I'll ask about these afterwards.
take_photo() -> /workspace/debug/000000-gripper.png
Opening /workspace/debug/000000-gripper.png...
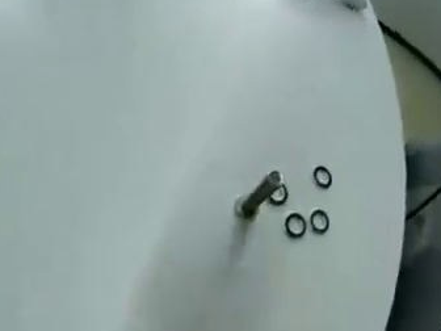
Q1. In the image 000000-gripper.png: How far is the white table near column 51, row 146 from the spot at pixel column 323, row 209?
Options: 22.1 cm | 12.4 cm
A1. 22.1 cm

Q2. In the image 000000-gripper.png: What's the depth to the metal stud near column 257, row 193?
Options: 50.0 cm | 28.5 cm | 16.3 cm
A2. 16.3 cm

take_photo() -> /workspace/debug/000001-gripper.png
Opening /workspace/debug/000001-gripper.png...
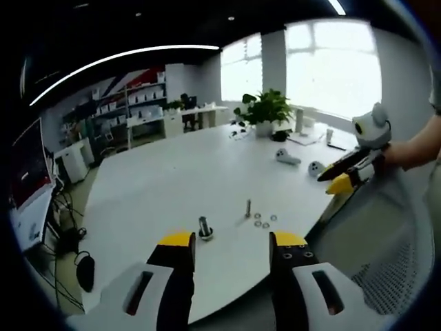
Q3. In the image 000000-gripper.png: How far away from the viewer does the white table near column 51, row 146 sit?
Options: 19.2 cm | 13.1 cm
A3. 19.2 cm

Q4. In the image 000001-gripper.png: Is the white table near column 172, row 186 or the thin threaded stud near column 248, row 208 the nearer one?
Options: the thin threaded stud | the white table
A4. the thin threaded stud

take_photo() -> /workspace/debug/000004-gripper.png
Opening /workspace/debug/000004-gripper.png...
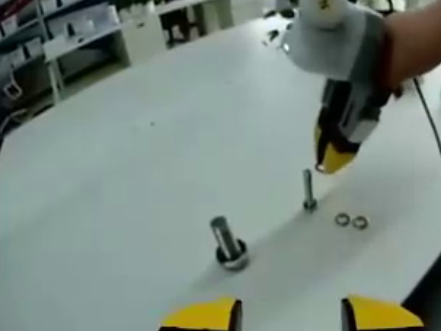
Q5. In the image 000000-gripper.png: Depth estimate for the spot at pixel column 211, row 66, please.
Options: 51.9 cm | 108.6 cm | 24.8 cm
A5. 24.8 cm

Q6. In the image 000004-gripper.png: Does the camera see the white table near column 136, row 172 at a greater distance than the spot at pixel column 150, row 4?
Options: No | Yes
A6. No

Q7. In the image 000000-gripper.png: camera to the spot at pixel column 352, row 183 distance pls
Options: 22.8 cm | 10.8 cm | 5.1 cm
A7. 22.8 cm

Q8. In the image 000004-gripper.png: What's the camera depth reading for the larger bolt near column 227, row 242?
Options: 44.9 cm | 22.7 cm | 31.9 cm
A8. 31.9 cm

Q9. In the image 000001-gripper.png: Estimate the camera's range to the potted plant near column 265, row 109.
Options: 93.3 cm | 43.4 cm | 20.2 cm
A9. 93.3 cm

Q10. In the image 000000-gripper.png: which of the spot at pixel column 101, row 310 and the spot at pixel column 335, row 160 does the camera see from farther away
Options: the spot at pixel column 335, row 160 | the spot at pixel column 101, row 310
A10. the spot at pixel column 335, row 160

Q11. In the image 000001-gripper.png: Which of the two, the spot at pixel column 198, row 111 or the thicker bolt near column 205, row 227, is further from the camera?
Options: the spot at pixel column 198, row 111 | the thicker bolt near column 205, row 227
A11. the spot at pixel column 198, row 111

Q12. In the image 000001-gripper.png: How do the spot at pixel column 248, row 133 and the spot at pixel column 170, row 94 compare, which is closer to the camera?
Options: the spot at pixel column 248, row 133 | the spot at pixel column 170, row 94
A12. the spot at pixel column 248, row 133

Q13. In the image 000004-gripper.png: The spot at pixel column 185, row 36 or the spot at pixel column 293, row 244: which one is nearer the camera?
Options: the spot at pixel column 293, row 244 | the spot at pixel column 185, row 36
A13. the spot at pixel column 293, row 244

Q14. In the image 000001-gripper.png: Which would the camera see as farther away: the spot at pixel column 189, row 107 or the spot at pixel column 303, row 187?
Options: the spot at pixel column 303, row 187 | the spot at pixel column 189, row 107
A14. the spot at pixel column 189, row 107

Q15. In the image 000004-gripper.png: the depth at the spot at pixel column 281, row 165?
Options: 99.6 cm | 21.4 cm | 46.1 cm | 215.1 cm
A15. 46.1 cm

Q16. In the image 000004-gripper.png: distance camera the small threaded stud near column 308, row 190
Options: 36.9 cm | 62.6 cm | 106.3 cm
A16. 36.9 cm

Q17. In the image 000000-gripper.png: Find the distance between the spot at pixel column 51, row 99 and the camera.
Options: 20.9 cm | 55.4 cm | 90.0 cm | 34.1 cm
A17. 20.9 cm

